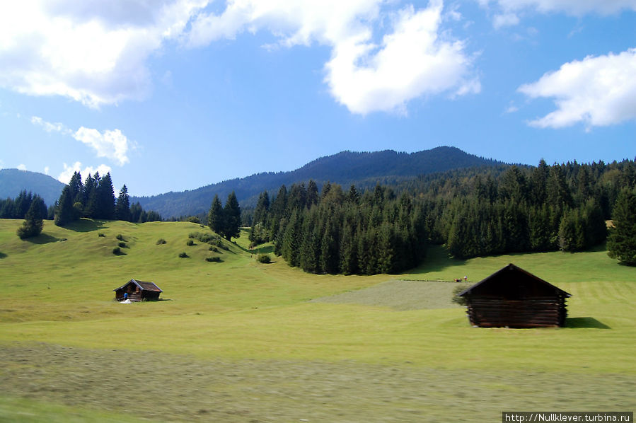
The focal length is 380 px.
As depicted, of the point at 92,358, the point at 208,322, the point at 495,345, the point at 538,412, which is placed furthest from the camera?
the point at 208,322

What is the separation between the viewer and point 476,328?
31.6 metres

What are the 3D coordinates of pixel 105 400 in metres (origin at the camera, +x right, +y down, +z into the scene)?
(-6.11, 5.44, 10.95)

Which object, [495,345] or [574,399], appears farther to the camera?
[495,345]

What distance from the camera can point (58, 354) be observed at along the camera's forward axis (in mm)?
18984

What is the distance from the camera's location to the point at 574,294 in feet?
180

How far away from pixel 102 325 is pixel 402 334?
27.3 m

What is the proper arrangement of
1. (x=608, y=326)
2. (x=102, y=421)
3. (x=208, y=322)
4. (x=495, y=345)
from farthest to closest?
(x=208, y=322), (x=608, y=326), (x=495, y=345), (x=102, y=421)

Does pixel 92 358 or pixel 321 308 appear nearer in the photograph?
pixel 92 358

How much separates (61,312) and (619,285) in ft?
266

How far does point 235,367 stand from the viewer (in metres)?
17.4

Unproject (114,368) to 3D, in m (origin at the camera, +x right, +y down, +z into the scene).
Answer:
(-8.68, 6.67, 16.20)

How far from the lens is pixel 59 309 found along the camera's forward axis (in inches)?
1852

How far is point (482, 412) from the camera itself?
10336 millimetres

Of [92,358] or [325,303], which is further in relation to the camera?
[325,303]

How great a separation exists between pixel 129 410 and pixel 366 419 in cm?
615

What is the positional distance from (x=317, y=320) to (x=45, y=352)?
1013 inches

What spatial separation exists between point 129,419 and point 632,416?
12.5m

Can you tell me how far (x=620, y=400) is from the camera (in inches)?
454

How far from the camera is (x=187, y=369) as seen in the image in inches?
653

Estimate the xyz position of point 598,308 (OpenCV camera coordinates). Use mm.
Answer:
(28720, 9875, 38906)

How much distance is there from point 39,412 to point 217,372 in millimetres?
7946

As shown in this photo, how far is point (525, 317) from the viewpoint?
32250mm
